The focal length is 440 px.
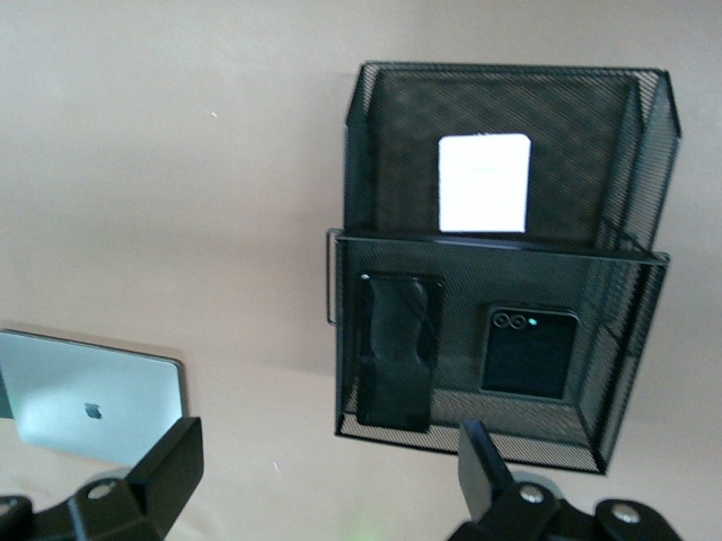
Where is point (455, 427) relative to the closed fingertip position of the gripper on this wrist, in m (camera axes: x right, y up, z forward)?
(0.095, -0.084, 0.238)

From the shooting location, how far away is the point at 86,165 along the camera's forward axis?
53.6cm

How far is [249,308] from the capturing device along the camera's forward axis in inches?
22.00

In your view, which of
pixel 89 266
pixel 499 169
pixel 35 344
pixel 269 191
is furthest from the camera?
pixel 35 344

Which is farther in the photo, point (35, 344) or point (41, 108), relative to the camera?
point (35, 344)

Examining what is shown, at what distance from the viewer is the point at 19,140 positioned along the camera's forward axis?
541mm

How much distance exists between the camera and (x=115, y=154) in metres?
0.524

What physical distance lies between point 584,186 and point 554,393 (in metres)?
0.210

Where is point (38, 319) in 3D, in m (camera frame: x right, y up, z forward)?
(-0.475, -0.069, 0.631)

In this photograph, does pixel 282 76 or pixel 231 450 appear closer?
pixel 282 76

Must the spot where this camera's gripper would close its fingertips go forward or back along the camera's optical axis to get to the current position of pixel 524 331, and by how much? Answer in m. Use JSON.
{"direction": "forward", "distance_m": 0.209}

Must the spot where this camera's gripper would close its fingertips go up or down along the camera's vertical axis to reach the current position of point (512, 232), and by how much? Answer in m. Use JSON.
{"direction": "up", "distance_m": 0.095}

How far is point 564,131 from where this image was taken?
0.424 meters

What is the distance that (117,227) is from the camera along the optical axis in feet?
1.826

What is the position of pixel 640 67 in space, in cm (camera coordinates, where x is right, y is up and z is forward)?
(25.3, 18.8, 39.5)

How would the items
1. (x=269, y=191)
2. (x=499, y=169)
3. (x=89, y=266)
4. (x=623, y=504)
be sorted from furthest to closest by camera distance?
(x=89, y=266)
(x=269, y=191)
(x=499, y=169)
(x=623, y=504)

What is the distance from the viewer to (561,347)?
367mm

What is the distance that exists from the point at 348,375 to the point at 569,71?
1.168ft

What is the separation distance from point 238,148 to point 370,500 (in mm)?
509

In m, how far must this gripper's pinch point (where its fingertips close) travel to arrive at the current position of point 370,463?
0.483

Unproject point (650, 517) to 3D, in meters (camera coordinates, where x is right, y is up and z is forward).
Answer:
(0.063, -0.054, 0.094)

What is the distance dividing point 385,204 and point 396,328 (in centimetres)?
14.7

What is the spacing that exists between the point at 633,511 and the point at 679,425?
528 millimetres

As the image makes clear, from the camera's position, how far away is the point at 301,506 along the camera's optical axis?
2.142 feet

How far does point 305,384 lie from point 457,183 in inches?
13.44

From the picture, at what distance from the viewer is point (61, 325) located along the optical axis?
2.055 ft
